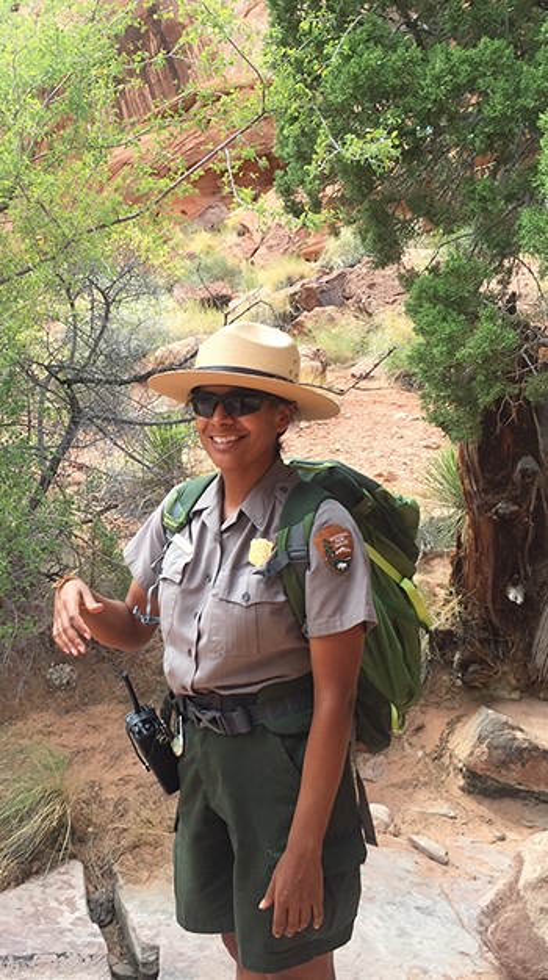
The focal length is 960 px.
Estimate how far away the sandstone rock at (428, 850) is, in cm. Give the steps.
Endpoints: (408, 835), (449, 863)
True size ≈ 22.7 cm
Size in pixels = √((449 - 408)² + (863 - 835)²) = 50 px
Depth = focal length · true size / size in pixels = 960 · 22.7 / 50 = 435.8 cm
